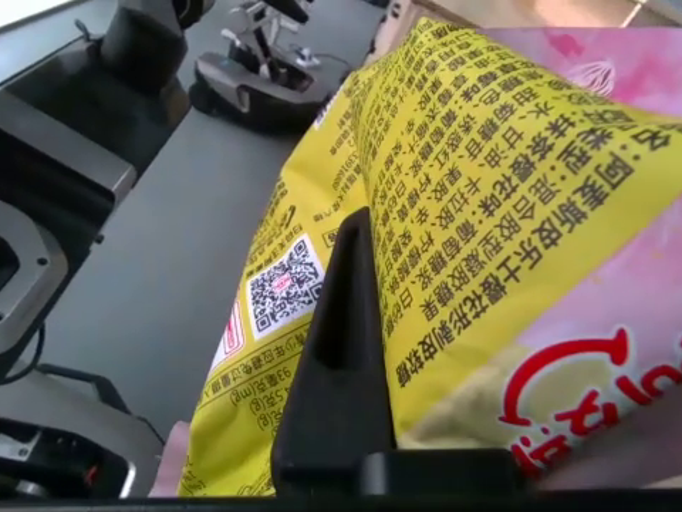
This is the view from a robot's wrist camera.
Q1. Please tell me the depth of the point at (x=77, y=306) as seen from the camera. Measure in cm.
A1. 120.1 cm

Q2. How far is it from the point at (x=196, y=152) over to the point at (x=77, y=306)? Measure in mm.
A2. 910 mm

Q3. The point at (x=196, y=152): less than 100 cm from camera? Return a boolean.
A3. false

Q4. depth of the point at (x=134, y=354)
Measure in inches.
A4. 45.9 in

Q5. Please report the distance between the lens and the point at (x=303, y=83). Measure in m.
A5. 2.363 m

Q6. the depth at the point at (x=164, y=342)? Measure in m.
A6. 1.231 m

